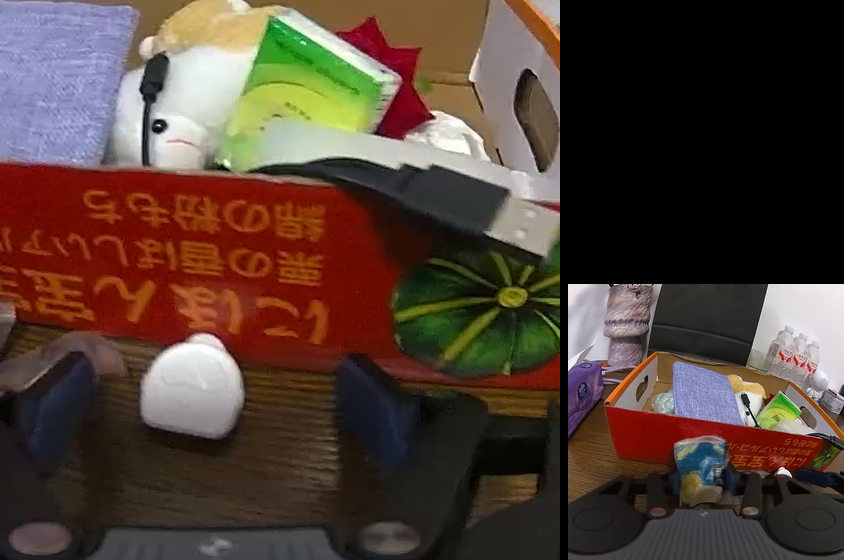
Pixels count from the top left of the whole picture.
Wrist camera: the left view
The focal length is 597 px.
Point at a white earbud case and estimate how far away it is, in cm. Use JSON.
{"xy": [192, 387], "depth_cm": 15.8}
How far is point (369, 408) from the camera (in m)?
0.11
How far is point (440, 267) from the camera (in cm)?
13.7
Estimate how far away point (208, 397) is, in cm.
15.6
